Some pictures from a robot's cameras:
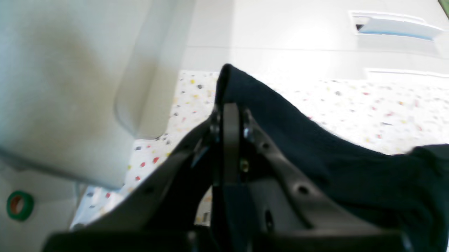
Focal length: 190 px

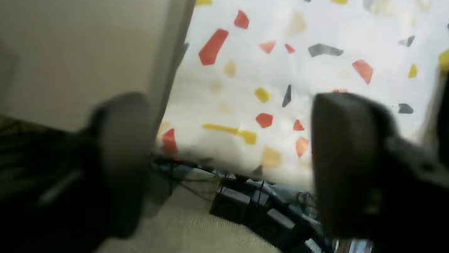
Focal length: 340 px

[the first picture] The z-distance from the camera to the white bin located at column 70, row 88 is 21.9 cm.
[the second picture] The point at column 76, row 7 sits 18.8 cm from the camera.
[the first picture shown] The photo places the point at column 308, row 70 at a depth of 45.3 cm.
